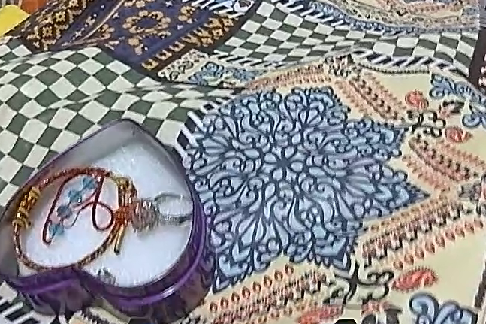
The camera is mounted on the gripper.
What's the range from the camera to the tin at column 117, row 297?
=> It's 0.177m away.
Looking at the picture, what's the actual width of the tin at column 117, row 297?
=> 0.090m or so.
